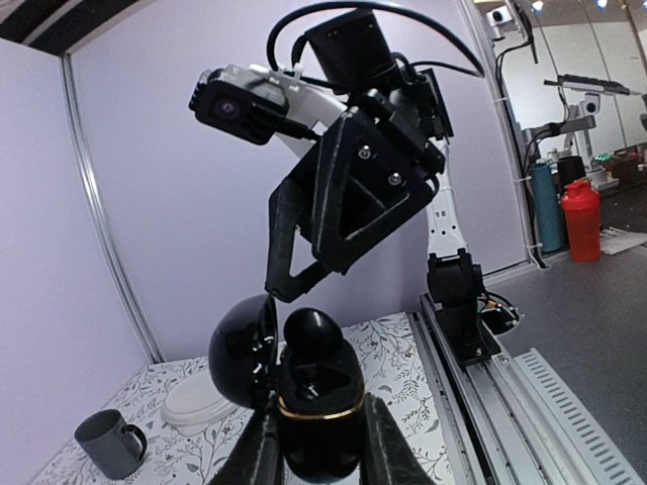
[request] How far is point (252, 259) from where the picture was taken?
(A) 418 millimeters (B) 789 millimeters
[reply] (B) 789 millimeters
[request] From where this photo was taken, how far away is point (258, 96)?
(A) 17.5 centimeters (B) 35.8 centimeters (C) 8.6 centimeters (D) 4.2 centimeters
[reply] (A) 17.5 centimeters
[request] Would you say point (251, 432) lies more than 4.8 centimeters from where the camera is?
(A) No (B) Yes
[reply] (B) Yes
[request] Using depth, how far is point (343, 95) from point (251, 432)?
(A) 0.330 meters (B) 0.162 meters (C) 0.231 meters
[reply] (C) 0.231 meters
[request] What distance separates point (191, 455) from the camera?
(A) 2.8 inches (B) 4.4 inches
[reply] (A) 2.8 inches
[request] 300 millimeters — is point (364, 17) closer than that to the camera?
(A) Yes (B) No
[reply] (A) Yes
